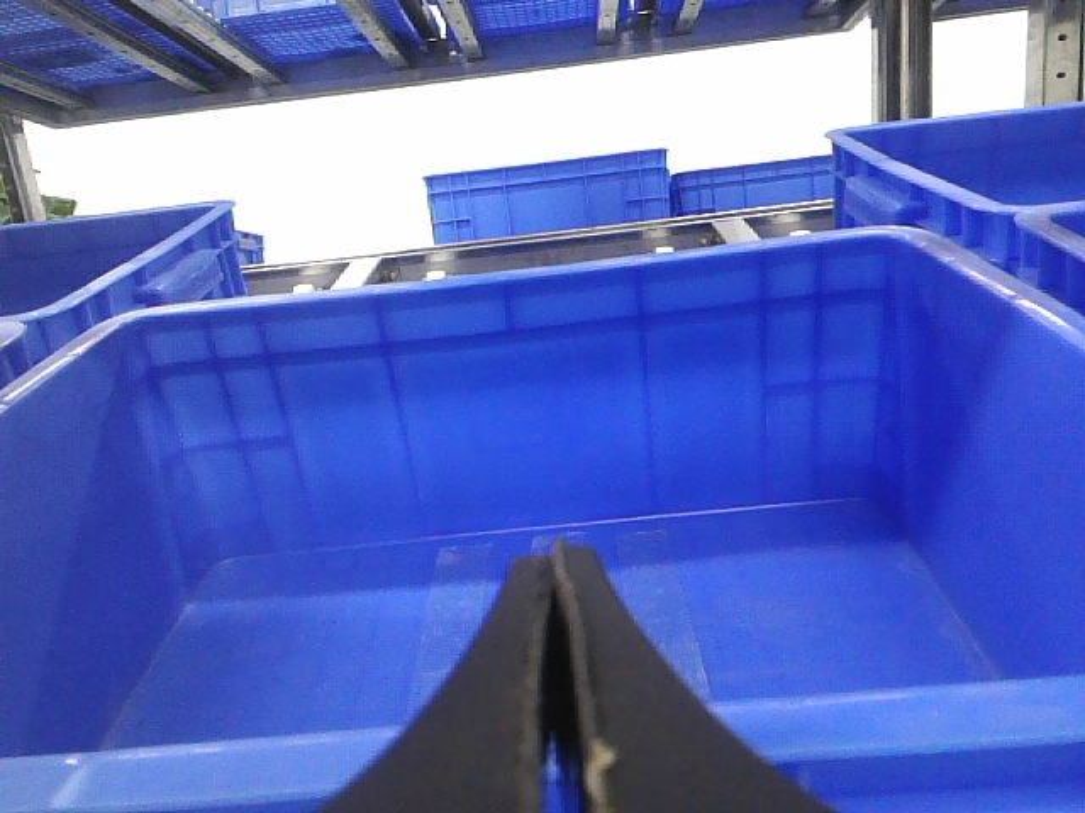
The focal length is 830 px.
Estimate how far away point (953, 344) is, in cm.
36.7
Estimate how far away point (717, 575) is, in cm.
43.0
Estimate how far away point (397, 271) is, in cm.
103.8
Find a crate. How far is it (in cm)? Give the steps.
Position in the image: (600, 190)
Edge pixels: (431, 210), (668, 182)
Size in the image = √((668 − 431)² + (210 − 182)²) = 239 px
Real size ≈ 37.8 cm
Distance = focal length × real size / size in the image = 830 × 37.8 / 239 = 131.3 cm
